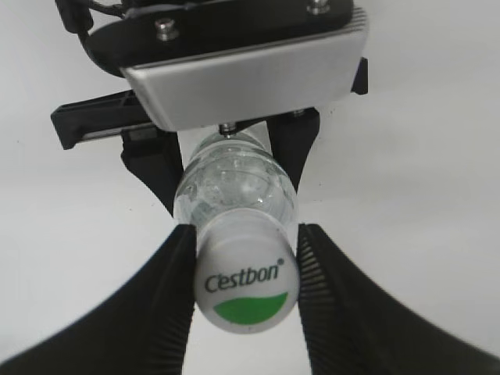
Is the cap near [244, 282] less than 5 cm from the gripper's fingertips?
Yes.
